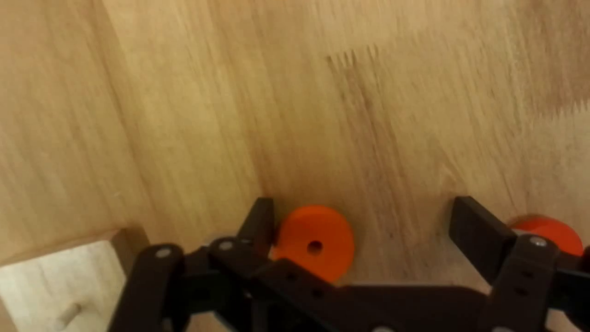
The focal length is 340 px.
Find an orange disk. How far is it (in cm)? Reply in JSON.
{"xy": [316, 240], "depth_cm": 14.4}
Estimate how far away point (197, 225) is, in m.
0.152
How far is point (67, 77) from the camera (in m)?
0.135
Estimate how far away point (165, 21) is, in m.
0.133
